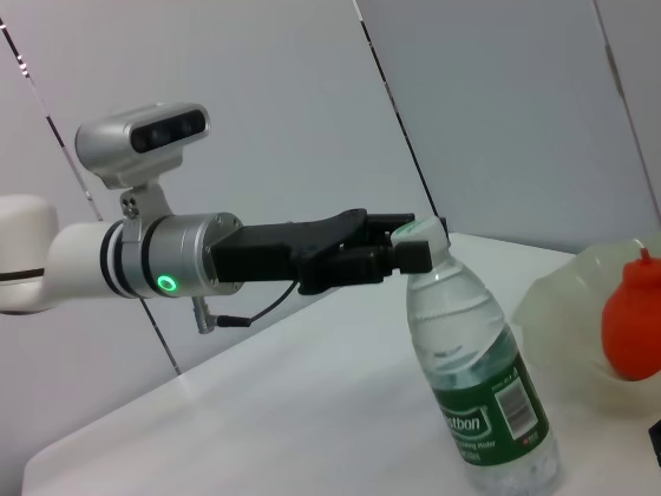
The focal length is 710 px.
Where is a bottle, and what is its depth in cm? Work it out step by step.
Position in the image: (463, 339)
Opposite edges: (427, 379), (515, 343)
Apparent size = sqrt((515 - 427)**2 + (379 - 343)**2) = 95 px
Real size ~ 5.5 cm
Depth = focal length * real size / apparent size = 710 * 5.5 / 95 = 41.1 cm
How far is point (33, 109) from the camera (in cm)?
80.3
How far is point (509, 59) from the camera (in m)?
0.742
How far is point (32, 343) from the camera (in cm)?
82.8
